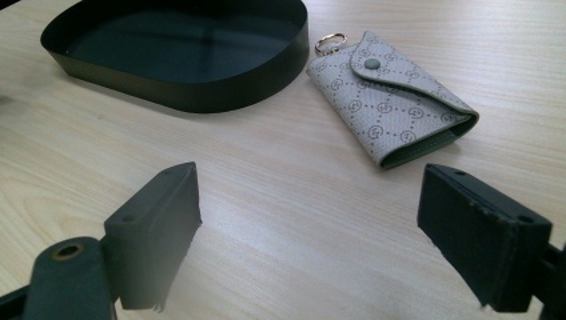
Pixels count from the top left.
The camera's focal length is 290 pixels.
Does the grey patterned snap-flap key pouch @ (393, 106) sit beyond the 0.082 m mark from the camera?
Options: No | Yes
Yes

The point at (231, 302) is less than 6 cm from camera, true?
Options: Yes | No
No

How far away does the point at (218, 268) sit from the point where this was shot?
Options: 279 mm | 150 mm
150 mm

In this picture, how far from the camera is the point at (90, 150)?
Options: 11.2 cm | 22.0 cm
22.0 cm

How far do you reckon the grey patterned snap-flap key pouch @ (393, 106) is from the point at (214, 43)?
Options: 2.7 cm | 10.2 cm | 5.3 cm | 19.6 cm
19.6 cm

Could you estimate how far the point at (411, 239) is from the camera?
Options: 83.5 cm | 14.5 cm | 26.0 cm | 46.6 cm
14.5 cm

